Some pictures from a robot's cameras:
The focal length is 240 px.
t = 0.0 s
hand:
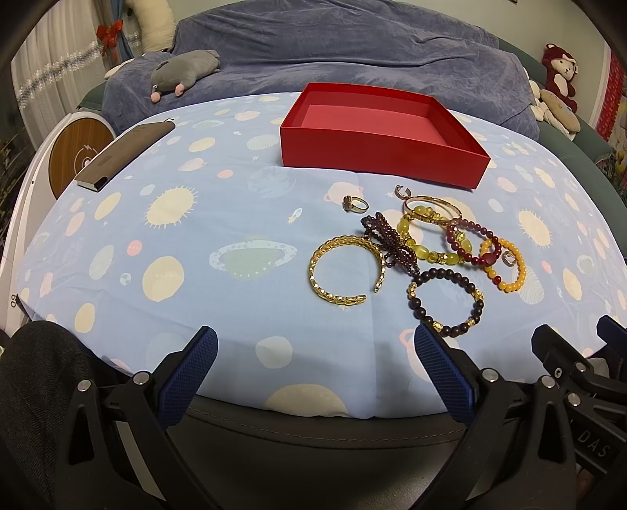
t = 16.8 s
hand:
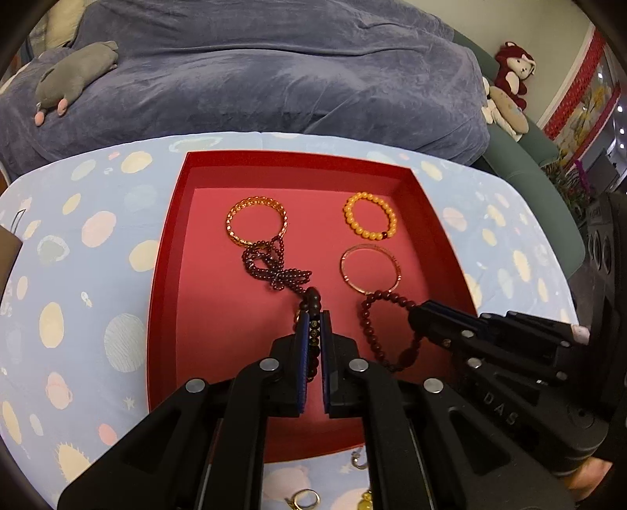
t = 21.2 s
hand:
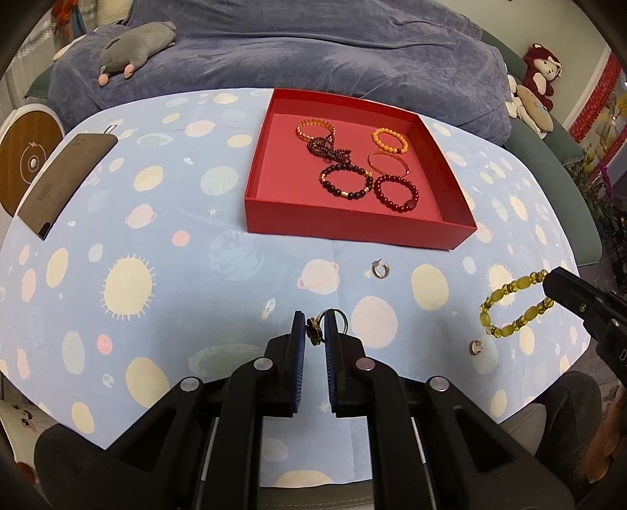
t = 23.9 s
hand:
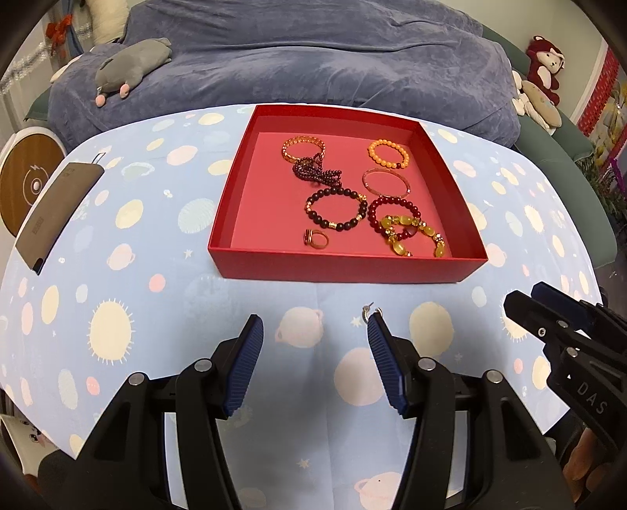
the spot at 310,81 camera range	26.1 inches.
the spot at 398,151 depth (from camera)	12.9 inches.
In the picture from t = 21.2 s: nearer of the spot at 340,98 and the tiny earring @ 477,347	The tiny earring @ 477,347.
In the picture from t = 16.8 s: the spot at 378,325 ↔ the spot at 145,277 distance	8.1 inches.
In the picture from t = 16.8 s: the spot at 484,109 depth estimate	36.2 inches.
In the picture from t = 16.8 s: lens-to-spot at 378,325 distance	7.8 inches.
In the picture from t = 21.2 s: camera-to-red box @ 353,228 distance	8.7 inches.
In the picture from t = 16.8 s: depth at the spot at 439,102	30.5 inches.
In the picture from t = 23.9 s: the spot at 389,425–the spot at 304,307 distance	5.0 inches.
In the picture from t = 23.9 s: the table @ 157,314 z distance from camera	7.2 inches.
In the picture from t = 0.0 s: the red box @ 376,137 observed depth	8.6 inches.
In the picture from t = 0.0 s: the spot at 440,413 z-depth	4.5 inches.
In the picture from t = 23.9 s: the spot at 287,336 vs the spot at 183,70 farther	The spot at 183,70.
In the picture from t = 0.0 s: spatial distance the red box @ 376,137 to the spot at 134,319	11.1 inches.
